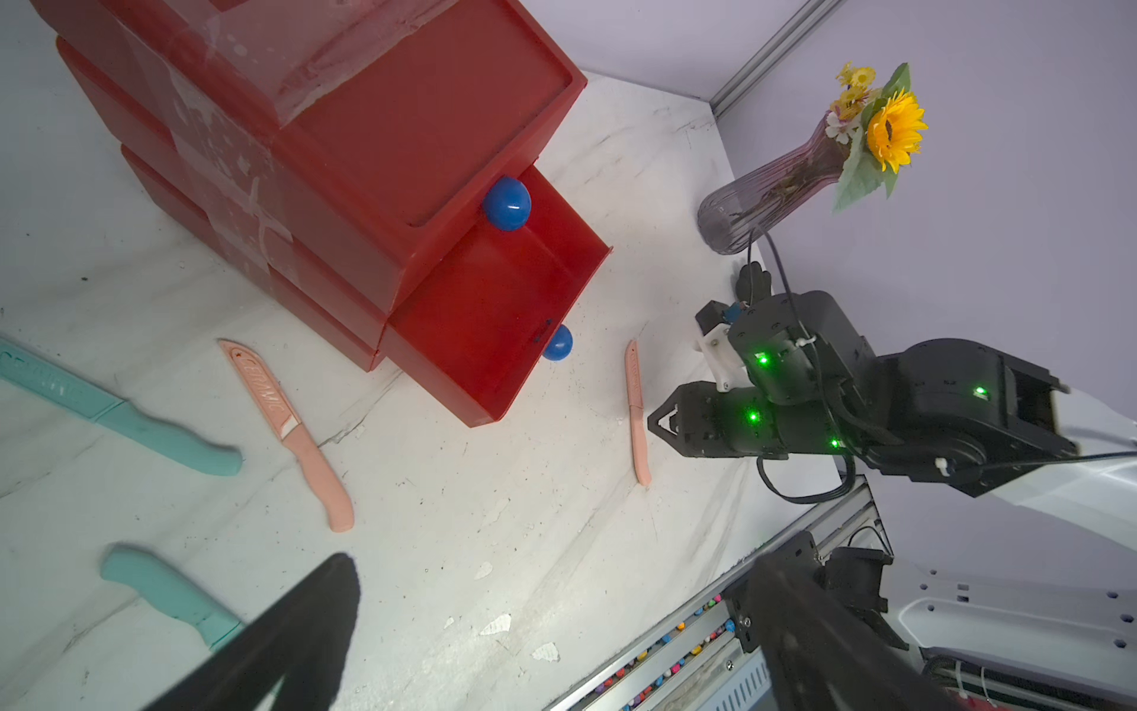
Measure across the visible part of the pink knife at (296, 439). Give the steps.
Real size ~ 16.5 cm
Edges: (238, 344), (350, 528)
Apparent size = sqrt((350 - 238)**2 + (528 - 344)**2) = 215 px
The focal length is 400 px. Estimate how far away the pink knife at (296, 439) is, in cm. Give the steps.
Distance = focal length * real size / apparent size = 400 * 16.5 / 215 = 30.7 cm
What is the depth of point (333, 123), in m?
0.175
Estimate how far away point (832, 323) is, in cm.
27.5
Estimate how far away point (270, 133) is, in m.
0.163
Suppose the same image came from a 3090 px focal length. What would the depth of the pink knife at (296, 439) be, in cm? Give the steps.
Distance = focal length * real size / apparent size = 3090 * 16.5 / 215 = 237.1 cm
